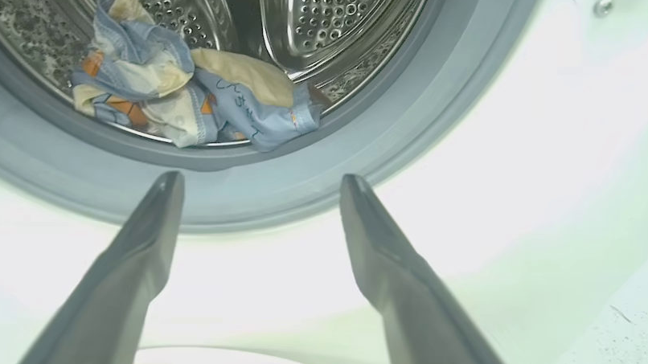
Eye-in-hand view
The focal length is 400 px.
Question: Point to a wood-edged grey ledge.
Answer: I can't spot any wood-edged grey ledge.

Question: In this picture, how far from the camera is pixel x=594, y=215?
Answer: 243 mm

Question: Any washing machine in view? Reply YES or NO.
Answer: YES

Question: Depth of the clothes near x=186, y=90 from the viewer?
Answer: 295 mm

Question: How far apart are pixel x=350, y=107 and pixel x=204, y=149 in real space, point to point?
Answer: 117 mm

